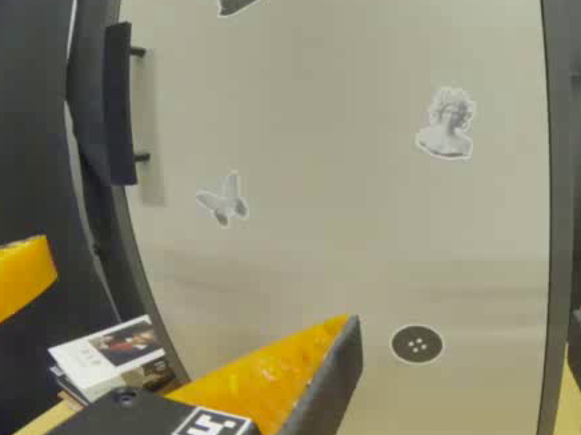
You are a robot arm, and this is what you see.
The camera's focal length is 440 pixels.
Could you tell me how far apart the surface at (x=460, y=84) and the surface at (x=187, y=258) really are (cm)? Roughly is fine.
25 centimetres

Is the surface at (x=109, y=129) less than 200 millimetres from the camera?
nope

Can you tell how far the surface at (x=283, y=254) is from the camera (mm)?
297 millimetres

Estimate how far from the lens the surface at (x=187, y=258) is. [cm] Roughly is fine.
33 centimetres

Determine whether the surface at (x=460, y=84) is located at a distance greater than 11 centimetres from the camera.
yep

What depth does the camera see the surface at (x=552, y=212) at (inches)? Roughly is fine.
9 inches

